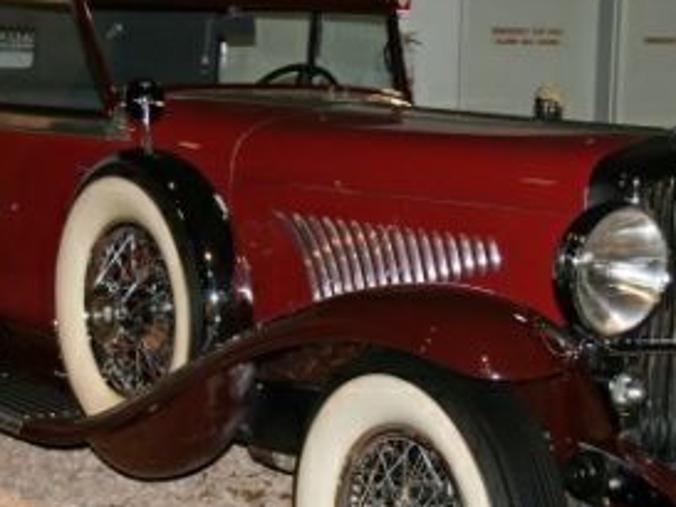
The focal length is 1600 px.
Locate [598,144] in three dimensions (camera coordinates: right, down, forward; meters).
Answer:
(0.59, -0.25, 3.66)

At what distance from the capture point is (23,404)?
15.2 ft

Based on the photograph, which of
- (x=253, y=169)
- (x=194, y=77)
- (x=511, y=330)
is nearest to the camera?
(x=511, y=330)

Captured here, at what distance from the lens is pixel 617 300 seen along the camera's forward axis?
3.43 meters

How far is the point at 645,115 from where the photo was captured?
31.1 feet

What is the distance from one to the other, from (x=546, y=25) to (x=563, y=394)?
19.5ft

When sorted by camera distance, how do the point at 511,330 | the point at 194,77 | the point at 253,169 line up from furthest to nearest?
the point at 194,77, the point at 253,169, the point at 511,330

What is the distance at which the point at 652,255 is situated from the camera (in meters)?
3.41

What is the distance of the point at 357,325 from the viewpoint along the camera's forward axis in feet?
11.3

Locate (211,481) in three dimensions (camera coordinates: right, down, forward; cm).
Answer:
(-43, 78, 546)

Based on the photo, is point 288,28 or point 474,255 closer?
point 474,255

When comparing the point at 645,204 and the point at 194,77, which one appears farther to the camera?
the point at 194,77

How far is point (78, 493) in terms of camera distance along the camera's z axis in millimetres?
5235

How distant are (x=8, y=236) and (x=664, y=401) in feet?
7.92

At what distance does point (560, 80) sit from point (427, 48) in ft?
3.14

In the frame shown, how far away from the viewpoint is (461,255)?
3.83m

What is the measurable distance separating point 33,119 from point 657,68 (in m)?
5.24

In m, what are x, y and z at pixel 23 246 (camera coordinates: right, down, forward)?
(-1.01, -0.02, 5.17)

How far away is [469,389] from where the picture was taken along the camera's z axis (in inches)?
129

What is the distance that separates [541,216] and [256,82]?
1.87 metres

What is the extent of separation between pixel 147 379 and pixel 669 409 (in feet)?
4.96

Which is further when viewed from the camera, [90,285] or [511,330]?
[90,285]

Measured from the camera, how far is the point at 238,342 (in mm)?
3746
